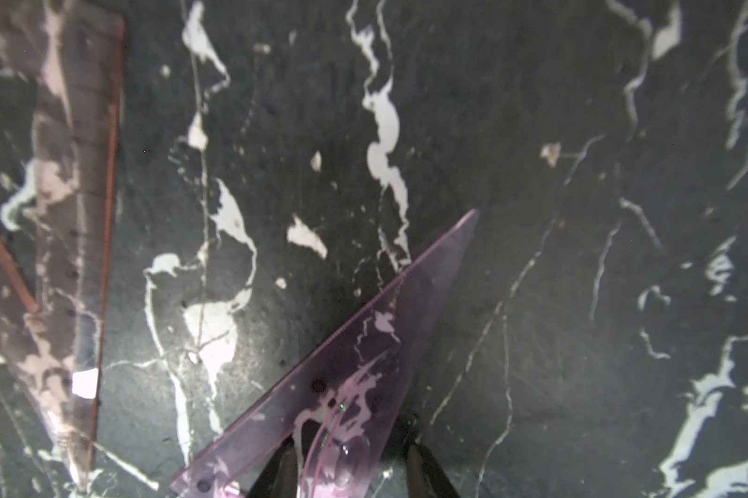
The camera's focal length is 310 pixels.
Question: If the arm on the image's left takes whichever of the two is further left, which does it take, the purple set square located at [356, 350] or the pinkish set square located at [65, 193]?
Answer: The pinkish set square.

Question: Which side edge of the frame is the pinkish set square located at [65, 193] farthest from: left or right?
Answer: Right.

